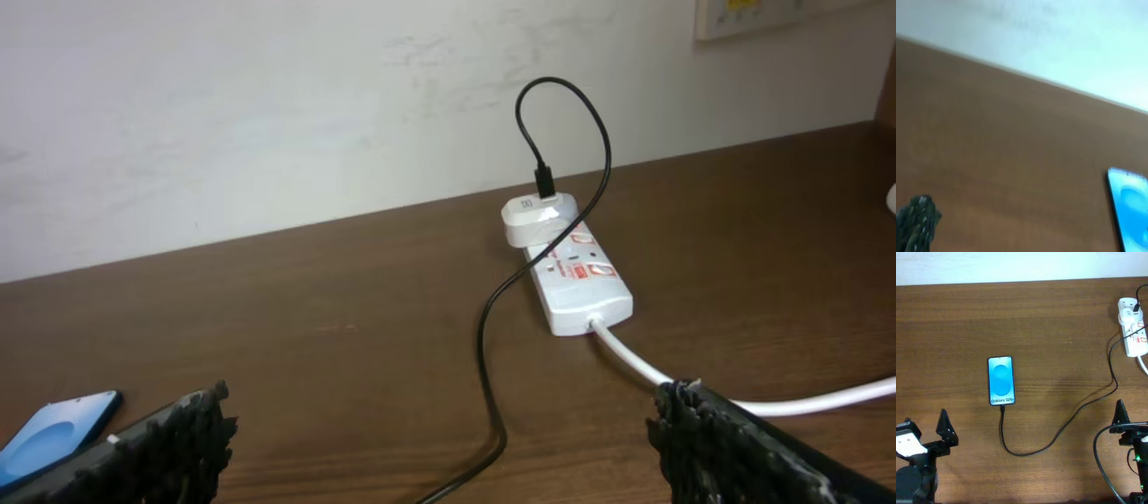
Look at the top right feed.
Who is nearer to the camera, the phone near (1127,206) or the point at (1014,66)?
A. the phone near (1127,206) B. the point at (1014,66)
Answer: A
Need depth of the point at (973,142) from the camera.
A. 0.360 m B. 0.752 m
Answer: A
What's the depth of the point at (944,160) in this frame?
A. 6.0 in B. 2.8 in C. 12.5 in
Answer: C
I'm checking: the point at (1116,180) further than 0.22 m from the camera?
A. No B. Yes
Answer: B
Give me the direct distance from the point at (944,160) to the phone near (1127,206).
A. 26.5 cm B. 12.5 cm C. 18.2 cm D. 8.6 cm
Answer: A
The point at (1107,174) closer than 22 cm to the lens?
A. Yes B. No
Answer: B
